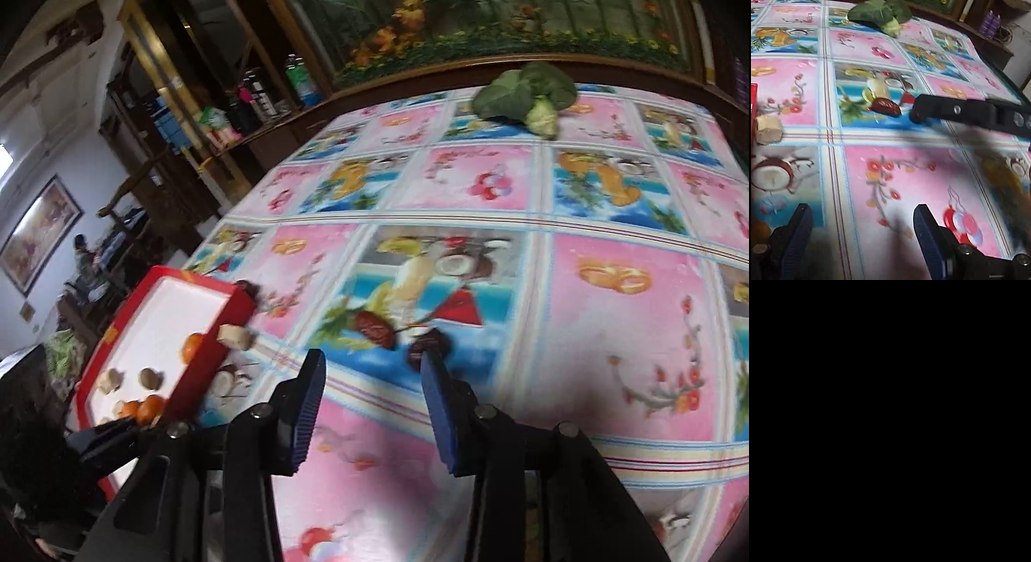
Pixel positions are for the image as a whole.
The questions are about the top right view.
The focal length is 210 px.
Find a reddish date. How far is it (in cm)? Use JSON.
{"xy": [887, 108], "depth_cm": 21.3}
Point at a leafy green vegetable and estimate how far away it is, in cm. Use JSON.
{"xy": [880, 12], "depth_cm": 38.1}
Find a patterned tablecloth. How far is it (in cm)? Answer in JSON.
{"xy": [882, 181], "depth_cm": 16.4}
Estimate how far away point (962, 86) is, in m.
0.33
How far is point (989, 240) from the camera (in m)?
0.15
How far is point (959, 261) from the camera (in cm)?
6.7
